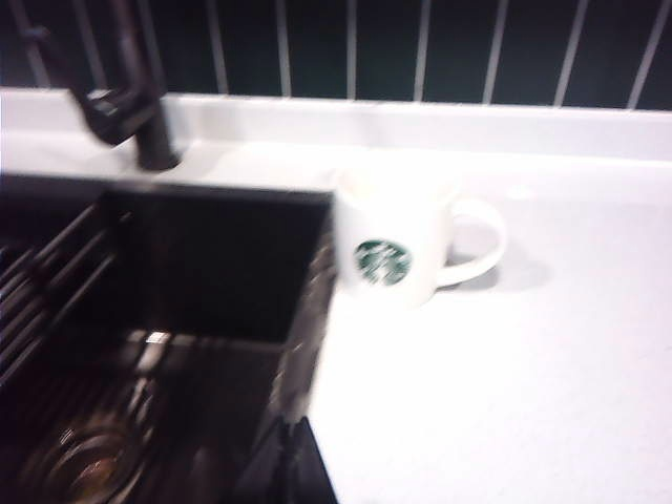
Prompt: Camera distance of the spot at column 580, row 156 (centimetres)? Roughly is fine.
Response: 55 centimetres

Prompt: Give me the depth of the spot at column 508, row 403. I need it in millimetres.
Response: 291 millimetres

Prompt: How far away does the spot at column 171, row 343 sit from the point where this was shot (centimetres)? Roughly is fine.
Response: 60 centimetres

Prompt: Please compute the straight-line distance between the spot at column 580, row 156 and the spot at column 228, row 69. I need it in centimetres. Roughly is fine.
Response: 42 centimetres

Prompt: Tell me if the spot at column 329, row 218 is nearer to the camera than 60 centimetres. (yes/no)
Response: yes

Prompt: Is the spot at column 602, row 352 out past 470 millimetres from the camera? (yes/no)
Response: no

